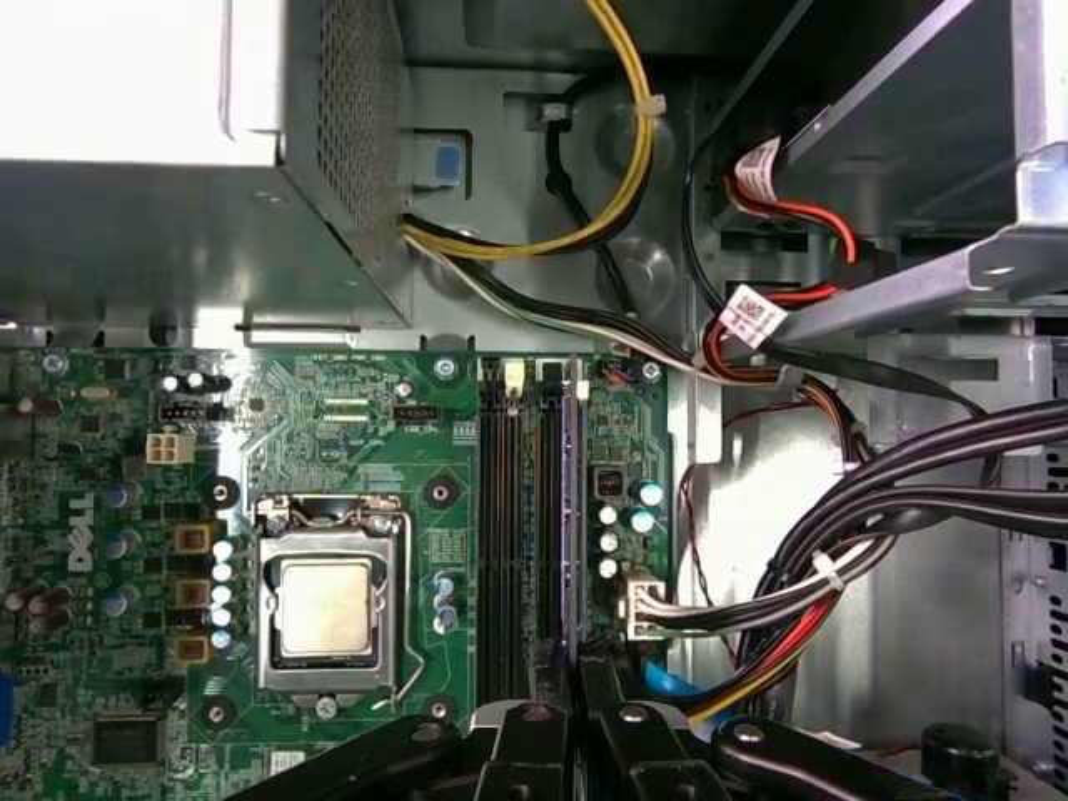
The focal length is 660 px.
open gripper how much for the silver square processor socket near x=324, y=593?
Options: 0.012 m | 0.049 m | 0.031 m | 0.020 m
0.031 m

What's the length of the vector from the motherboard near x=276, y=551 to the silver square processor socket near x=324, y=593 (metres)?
0.022 m.

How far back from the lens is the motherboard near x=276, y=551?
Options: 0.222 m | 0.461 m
0.222 m

